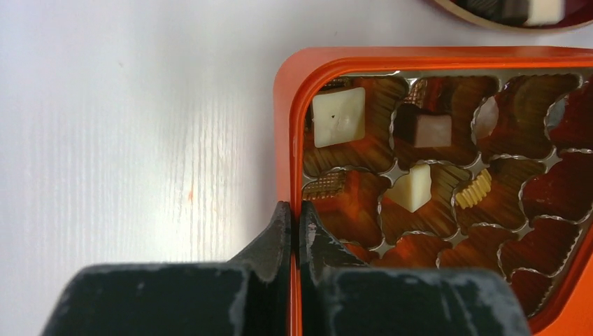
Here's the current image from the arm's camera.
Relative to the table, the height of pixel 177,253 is 0.0 inches.
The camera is 9.0 inches above the table.
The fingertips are 3.4 inches off the table.
